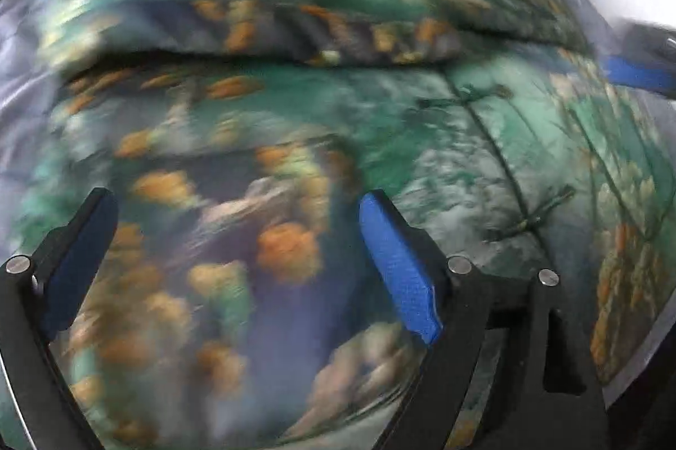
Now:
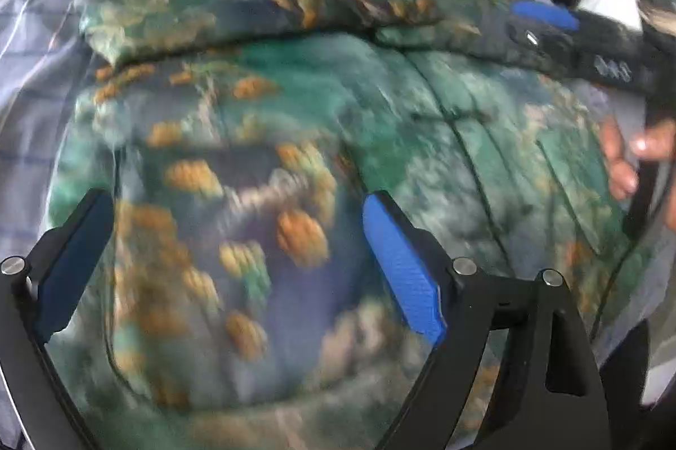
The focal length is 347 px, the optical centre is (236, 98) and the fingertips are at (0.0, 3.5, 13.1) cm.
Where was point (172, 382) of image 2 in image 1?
[136, 419]
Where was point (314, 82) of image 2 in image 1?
[301, 78]
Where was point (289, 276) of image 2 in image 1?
[275, 296]
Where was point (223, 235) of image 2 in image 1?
[197, 251]
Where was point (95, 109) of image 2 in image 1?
[67, 120]
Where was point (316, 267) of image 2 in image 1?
[308, 285]
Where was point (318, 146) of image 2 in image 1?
[307, 144]
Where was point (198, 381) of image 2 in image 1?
[166, 419]
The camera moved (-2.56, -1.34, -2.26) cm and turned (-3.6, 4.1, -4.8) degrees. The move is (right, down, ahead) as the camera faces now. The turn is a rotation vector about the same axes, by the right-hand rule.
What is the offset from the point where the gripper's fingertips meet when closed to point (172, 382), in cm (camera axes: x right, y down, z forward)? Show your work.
Same point in image 1: (136, 419)
Lens distortion: too large to triangulate
Depth ≈ 10.9 cm
Right of the camera ≈ -2.7 cm
Down from the camera ≈ 12.1 cm
Offset = (right, down, depth) - fingertips = (-2.7, 12.1, 10.9) - (0.0, 3.5, 13.1) = (-2.7, 8.6, -2.2) cm
Between the fingers? no
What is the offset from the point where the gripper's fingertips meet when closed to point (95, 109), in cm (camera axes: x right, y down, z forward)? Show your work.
Same point in image 1: (67, 120)
Lens distortion: too large to triangulate
Depth ≈ 20.5 cm
Right of the camera ≈ -8.8 cm
Down from the camera ≈ 0.7 cm
Offset = (right, down, depth) - fingertips = (-8.8, 0.7, 20.5) - (0.0, 3.5, 13.1) = (-8.8, -2.8, 7.4) cm
Between the fingers? no
